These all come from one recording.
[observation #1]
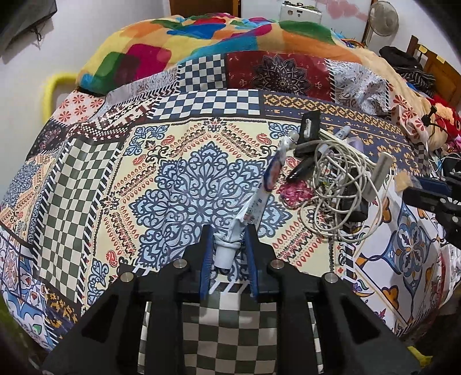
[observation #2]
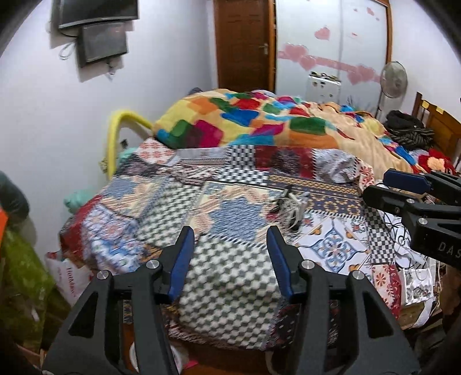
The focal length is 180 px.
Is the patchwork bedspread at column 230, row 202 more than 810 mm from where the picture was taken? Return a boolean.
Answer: false
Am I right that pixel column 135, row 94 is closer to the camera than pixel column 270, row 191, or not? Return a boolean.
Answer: false
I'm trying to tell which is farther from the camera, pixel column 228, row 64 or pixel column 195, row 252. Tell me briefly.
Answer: That would be pixel column 228, row 64.
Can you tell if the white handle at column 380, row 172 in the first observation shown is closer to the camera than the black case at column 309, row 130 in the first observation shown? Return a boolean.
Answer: true
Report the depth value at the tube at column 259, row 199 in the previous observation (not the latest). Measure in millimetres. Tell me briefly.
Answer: 134 mm or so.
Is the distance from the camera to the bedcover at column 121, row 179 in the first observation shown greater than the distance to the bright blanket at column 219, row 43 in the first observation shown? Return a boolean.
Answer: false
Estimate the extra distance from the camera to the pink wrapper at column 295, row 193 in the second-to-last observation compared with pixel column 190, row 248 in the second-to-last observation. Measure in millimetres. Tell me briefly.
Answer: Estimated 56 mm.
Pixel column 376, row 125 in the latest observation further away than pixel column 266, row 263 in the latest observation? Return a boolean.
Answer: true
